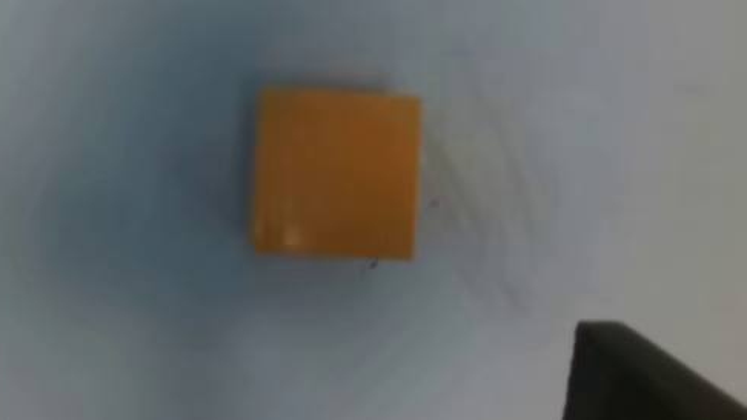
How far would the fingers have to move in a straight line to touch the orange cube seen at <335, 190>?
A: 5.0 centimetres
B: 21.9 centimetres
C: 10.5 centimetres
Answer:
C
